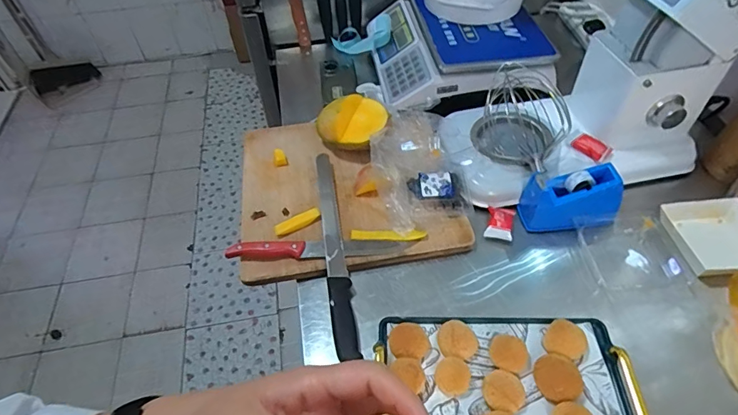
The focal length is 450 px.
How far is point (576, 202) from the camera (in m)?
0.670
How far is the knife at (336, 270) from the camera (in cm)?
68.6
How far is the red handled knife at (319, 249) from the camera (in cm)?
67.5
